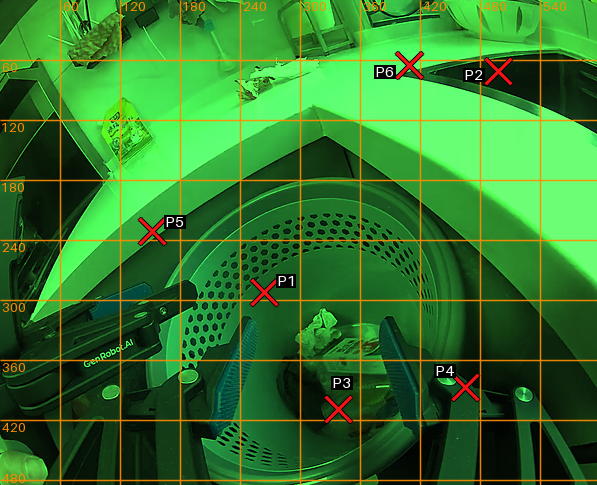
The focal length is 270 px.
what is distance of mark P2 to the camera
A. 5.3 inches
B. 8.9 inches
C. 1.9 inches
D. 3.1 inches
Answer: B. 8.9 inches
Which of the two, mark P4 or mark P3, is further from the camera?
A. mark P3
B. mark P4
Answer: A. mark P3
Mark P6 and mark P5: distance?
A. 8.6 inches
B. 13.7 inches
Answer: B. 13.7 inches
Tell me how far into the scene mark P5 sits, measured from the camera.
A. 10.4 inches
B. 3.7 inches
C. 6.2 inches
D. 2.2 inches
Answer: A. 10.4 inches
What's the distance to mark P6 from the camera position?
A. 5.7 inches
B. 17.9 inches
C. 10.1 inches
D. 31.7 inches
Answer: C. 10.1 inches
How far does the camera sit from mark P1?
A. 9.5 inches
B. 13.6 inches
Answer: B. 13.6 inches
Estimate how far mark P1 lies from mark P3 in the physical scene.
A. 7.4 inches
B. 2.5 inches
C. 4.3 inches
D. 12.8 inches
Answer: A. 7.4 inches
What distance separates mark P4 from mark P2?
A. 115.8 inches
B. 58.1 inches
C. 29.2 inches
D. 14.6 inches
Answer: D. 14.6 inches
